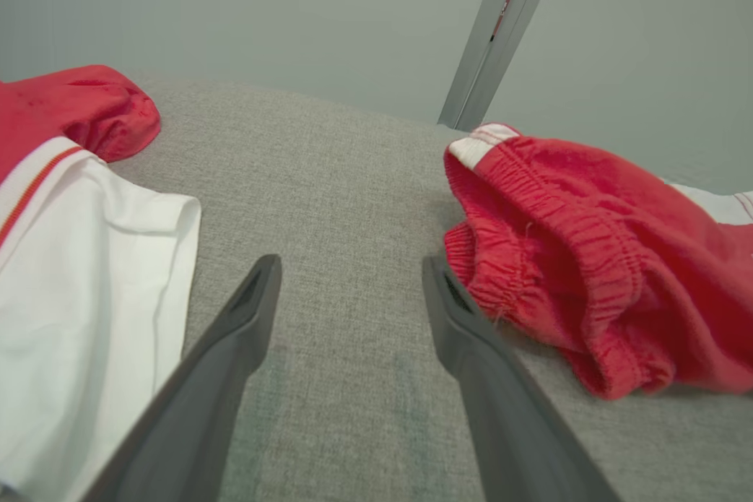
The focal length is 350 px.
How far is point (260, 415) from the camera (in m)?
0.12
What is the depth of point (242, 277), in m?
0.15
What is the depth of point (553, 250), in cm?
13.1
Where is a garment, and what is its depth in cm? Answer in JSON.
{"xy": [598, 240], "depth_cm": 11.8}
